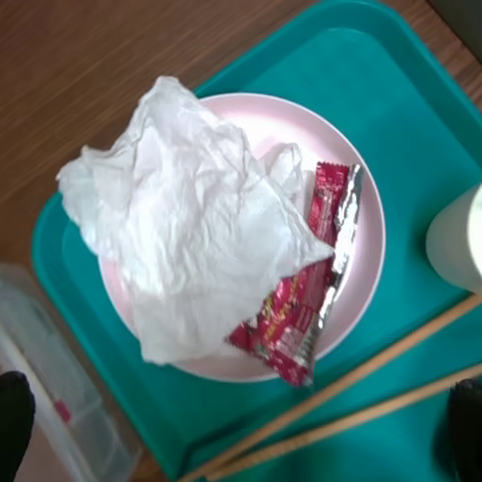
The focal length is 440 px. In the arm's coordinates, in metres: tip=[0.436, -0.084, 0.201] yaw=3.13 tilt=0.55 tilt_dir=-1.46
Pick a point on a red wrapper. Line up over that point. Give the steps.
Red wrapper: at (275, 336)
Going straight down, the gripper lands at: (262, 319)
Offset right in the image ≈ 0.009 m
Offset up in the image ≈ -0.010 m
Image right, in the arm's axes = (cos(yaw), sin(yaw)) = (cos(3.13), sin(3.13)) = (-1.000, 0.012)
Image up, in the arm's axes = (-sin(yaw), cos(yaw)) = (-0.012, -1.000)
Move = offset right × image right + offset up × image up = 0.009 × (-1.000, 0.012) + (-0.010) × (-0.012, -1.000) = (-0.009, 0.010) m
Target = tip + move = (0.436, -0.084) + (-0.009, 0.010) = (0.427, -0.074) m
Distance to move = √((-0.009)² + 0.010²) = 0.013 m
Lined up before the move (within 0.02 m)? 0.013 < 0.02, so yes
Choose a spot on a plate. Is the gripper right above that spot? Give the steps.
Plate: at (275, 121)
Going straight down, the gripper lands at: (262, 319)
Offset right in the image ≈ 0.008 m
Offset up in the image ≈ 0.132 m
Image right, in the arm's axes = (cos(yaw), sin(yaw)) = (cos(3.13), sin(3.13)) = (-1.000, 0.012)
Image up, in the arm's axes = (-sin(yaw), cos(yaw)) = (-0.012, -1.000)
Move = offset right × image right + offset up × image up = 0.008 × (-1.000, 0.012) + 0.132 × (-0.012, -1.000) = (-0.010, -0.132) m
Target = tip + move = (0.436, -0.084) + (-0.010, -0.132) = (0.426, -0.216) m
Distance to move = √((-0.010)² + (-0.132)²) = 0.132 m
Lined up (within 0.02 m)? 0.132 ≥ 0.02, so no
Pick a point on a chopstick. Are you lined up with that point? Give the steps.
Chopstick: at (435, 387)
Going straight down, the gripper lands at: (262, 319)
Offset right in the image ≈ 0.114 m
Offset up in the image ≈ -0.044 m
Image right, in the arm's axes = (cos(yaw), sin(yaw)) = (cos(3.13), sin(3.13)) = (-1.000, 0.012)
Image up, in the arm's axes = (-sin(yaw), cos(yaw)) = (-0.012, -1.000)
Move = offset right × image right + offset up × image up = 0.114 × (-1.000, 0.012) + (-0.044) × (-0.012, -1.000) = (-0.113, 0.045) m
Target = tip + move = (0.436, -0.084) + (-0.113, 0.045) = (0.323, -0.039) m
Distance to move = √((-0.113)² + 0.045²) = 0.122 m
Lined up (within 0.02 m)? 0.122 ≥ 0.02, so no
